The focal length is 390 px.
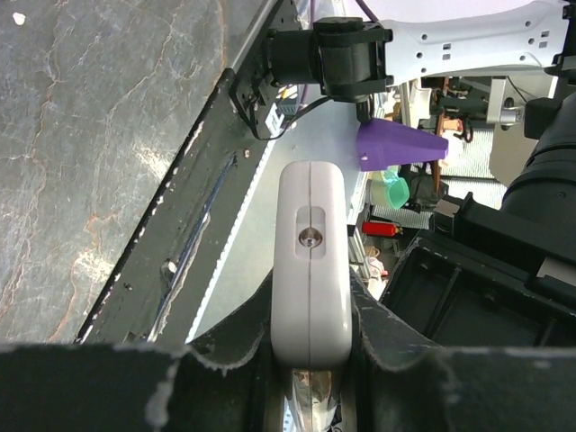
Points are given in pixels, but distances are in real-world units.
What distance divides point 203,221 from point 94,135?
14.6 cm

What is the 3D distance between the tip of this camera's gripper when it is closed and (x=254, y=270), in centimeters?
37.5

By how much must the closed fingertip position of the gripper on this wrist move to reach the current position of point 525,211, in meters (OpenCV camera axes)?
(0.096, -0.022, 0.015)

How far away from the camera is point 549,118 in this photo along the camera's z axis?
213 millimetres

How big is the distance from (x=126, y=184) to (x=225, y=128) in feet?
0.47

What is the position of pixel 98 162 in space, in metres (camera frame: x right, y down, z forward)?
(-0.137, -0.039, 0.292)

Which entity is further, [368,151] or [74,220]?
[368,151]

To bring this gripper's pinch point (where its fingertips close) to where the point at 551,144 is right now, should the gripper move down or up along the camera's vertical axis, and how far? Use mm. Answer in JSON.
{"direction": "up", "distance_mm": 55}

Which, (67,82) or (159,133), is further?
(159,133)

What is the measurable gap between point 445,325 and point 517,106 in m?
0.98

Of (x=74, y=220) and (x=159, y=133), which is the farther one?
(x=159, y=133)

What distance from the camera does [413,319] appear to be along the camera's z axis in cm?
16.6

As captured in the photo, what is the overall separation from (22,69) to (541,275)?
0.959 feet

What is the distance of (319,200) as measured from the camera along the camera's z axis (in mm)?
90

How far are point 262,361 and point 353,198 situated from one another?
0.85m

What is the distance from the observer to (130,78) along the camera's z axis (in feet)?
1.01

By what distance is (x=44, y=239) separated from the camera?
0.26 metres

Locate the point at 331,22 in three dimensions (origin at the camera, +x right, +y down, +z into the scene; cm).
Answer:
(4.8, -21.0, 41.8)

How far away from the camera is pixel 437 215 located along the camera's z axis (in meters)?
0.16

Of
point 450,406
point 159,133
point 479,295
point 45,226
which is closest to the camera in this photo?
point 450,406

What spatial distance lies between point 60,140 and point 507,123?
1.01 meters

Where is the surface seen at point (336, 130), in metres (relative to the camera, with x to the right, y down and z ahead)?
(0.096, -0.168, 0.761)

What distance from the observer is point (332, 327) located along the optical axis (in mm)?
75

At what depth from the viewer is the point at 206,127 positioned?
1.303 ft

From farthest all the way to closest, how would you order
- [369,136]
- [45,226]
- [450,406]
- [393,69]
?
[369,136]
[393,69]
[45,226]
[450,406]

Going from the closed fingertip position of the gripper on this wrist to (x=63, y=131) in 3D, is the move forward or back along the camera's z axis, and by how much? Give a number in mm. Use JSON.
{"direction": "forward", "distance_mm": 116}

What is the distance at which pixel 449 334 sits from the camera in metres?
0.16
